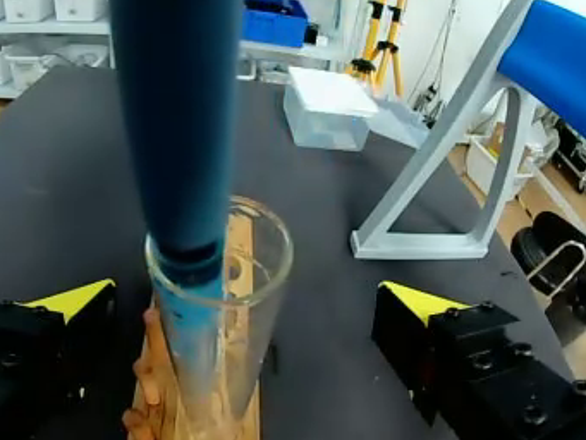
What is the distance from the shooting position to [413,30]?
209.6 cm

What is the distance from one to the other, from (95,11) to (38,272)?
5.722 ft

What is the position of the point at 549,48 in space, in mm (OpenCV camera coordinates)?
(177, -102, 178)

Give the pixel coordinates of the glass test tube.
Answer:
(219, 334)

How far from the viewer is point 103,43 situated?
1642mm

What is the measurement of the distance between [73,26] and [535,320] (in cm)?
201.4

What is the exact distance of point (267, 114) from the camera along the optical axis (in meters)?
0.528

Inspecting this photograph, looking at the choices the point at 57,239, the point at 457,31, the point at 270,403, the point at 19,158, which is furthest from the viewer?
the point at 457,31

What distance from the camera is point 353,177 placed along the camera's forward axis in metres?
0.445

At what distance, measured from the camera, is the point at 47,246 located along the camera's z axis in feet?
0.872

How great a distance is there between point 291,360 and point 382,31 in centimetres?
209.3

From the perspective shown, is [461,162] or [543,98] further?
[461,162]

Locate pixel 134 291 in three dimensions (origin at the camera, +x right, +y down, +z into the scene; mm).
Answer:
(-122, 60, 265)

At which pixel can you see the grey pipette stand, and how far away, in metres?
(449, 188), 0.478 metres

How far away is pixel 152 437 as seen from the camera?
158 millimetres

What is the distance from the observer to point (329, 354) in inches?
10.40

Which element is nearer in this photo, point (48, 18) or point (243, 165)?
point (243, 165)

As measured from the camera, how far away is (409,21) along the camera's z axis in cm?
205.2

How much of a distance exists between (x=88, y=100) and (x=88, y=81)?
0.079 m
